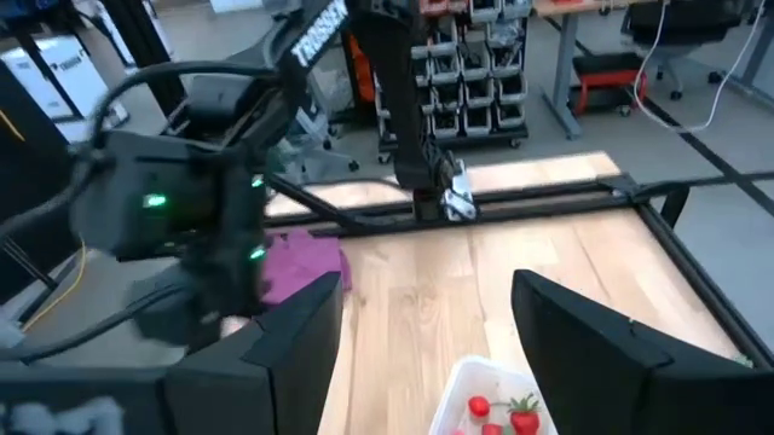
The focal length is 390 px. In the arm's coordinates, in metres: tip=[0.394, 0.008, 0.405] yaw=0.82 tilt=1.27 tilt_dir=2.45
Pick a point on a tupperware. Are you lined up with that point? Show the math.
Tupperware: at (490, 405)
Where the gripper would land, going straight down: below the image
Gap right in the image ≈ 0.047 m
Gap up in the image ≈ 0.163 m
Image right, in the arm's axes = (cos(yaw), sin(yaw)) = (cos(0.82), sin(0.82)) = (0.682, 0.731)
Image up, in the arm's axes = (-sin(yaw), cos(yaw)) = (-0.731, 0.682)
Move = gap right × image right + gap up × image up = 0.047 × (0.682, 0.731) + 0.163 × (-0.731, 0.682) = (-0.087, 0.146) m
Target = tip + move = (0.394, 0.008) + (-0.087, 0.146) = (0.307, 0.154) m
Distance to move = √((-0.087)² + 0.146²) = 0.170 m
Lined up (within 0.02 m)? 0.170 ≥ 0.02, so no
